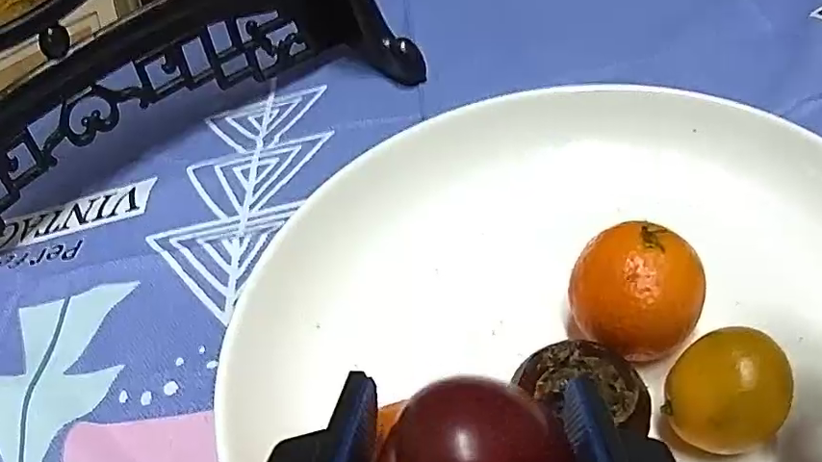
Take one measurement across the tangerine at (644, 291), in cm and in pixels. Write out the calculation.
Actual size ≈ 4.2 cm
Edge pixels: (578, 258), (698, 319)
Apparent size = √((698 - 578)² + (319 - 258)²) = 135 px
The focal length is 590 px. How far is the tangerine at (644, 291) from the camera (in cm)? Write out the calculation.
Depth = focal length · actual size / apparent size = 590 · 4.2 / 135 = 18.4 cm
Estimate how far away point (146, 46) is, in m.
0.304
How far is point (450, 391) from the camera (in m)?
0.099
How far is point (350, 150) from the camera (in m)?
0.313
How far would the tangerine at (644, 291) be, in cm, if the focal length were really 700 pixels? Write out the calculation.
Depth = focal length · actual size / apparent size = 700 · 4.2 / 135 = 21.8 cm
